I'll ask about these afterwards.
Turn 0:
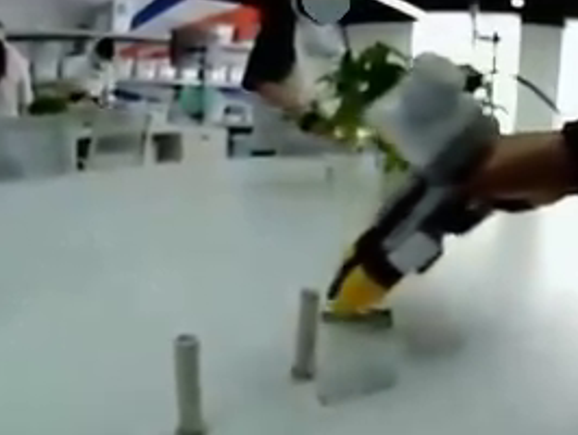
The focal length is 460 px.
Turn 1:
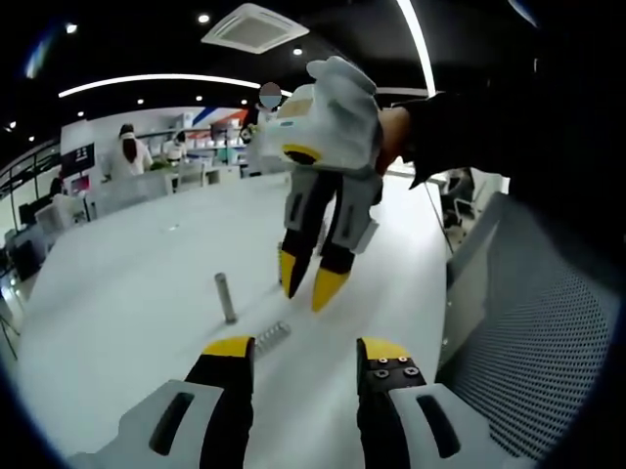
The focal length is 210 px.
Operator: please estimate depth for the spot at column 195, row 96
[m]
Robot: 3.168 meters
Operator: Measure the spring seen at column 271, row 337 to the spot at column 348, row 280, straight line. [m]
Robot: 0.137 meters
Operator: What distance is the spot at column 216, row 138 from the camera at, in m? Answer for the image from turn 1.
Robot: 3.524 meters
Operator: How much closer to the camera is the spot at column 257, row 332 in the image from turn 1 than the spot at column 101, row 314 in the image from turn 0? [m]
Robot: 0.160 meters
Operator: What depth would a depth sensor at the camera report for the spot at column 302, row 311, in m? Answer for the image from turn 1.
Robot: 0.224 meters
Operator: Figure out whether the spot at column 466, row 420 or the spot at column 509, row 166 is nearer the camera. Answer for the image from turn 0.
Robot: the spot at column 466, row 420
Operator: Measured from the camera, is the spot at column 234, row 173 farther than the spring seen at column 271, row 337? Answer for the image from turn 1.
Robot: yep
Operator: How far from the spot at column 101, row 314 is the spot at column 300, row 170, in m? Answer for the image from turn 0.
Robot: 1.009 meters
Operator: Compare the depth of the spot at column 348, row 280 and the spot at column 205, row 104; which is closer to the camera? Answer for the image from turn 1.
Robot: the spot at column 348, row 280
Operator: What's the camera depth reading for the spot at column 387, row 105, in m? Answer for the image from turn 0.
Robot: 0.308 meters
